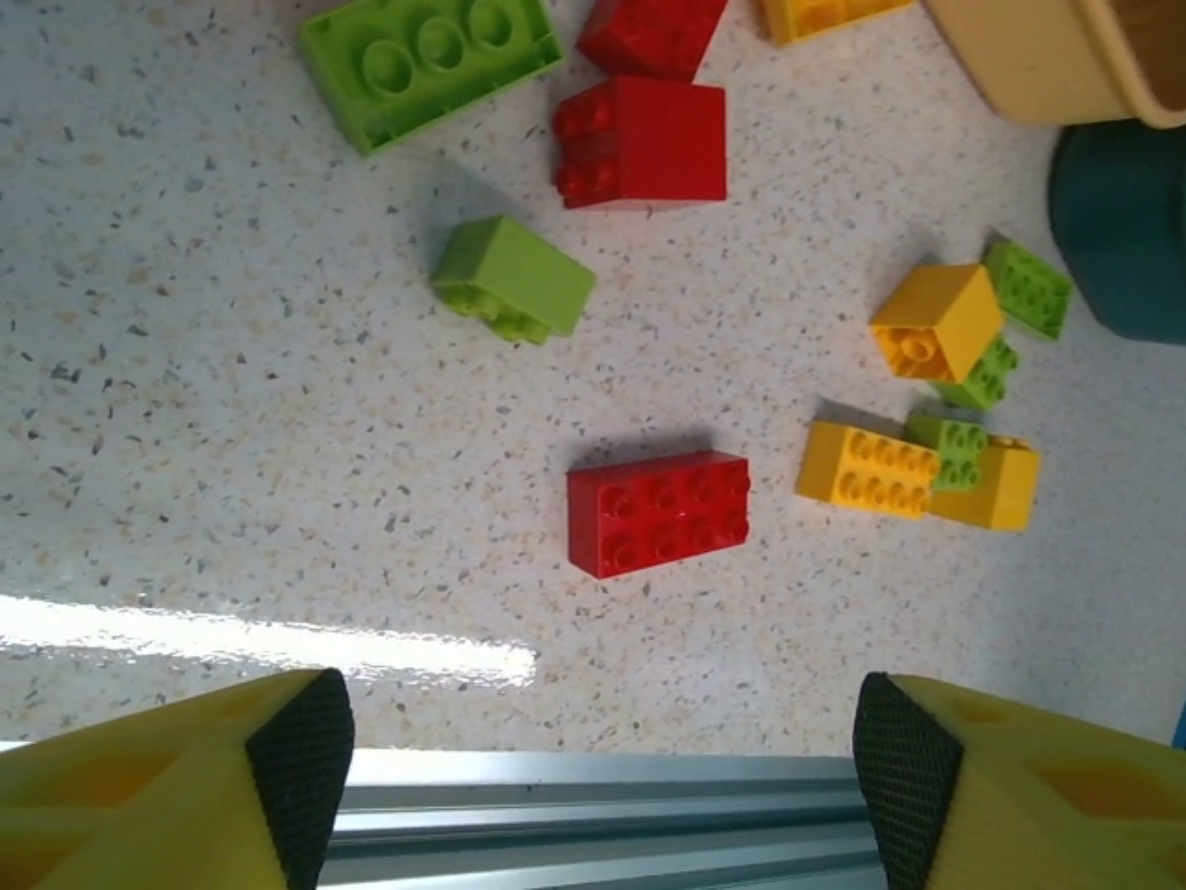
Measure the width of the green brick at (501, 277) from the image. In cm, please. 2.5
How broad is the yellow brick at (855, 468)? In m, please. 0.031
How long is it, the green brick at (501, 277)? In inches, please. 1.6
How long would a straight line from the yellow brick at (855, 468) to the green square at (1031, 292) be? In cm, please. 15.3
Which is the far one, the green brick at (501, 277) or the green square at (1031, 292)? green square
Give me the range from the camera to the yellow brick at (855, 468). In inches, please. 11.3
